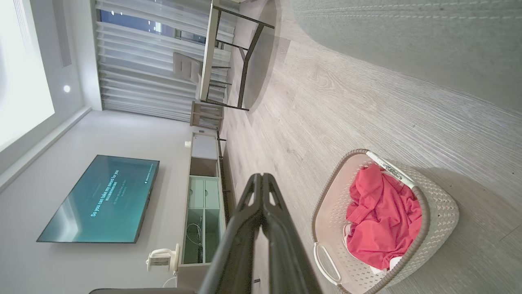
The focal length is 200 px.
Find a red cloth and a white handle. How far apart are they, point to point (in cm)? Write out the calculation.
Red cloth: pixel (383, 211), depth ≈ 45.0 cm
White handle: pixel (383, 162), depth ≈ 36.0 cm
Difference in the image plane ≈ 13.0 cm
Depth difference = 45.0 - 36.0 = 9.0 cm
Total distance = √(difference in the image plane² + depth difference²) = √(13.0² + 9.0²) = 15.8 cm
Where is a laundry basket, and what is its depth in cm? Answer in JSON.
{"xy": [347, 272], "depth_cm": 47.0}
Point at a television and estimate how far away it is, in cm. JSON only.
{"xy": [98, 215], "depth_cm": 213.2}
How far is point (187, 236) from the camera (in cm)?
193.1
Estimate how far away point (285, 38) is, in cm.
131.4
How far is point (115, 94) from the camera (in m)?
3.933
